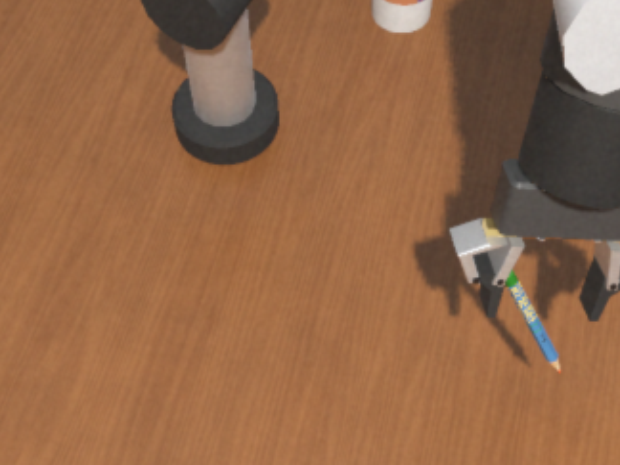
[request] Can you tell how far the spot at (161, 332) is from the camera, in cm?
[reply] 82.2 cm.
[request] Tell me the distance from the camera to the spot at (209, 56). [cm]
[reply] 80.2 cm.
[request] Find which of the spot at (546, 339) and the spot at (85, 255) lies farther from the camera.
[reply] The spot at (85, 255).
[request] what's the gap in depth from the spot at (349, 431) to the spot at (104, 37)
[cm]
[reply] 21.1 cm.
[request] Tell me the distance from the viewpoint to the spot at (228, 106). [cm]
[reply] 86.1 cm.
